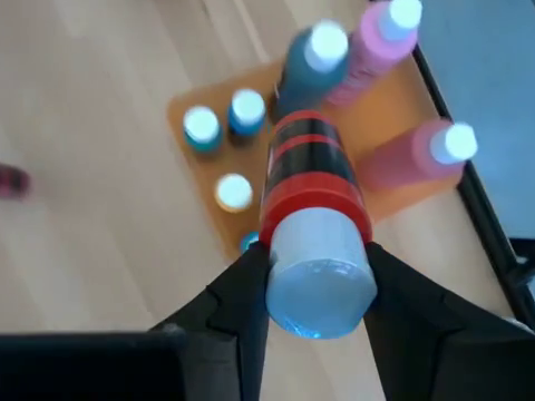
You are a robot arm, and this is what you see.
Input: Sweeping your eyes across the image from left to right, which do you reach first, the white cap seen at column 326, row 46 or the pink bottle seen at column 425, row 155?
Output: The white cap.
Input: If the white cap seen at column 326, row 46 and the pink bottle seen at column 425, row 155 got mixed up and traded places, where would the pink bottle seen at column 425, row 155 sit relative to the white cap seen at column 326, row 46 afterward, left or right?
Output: Left.
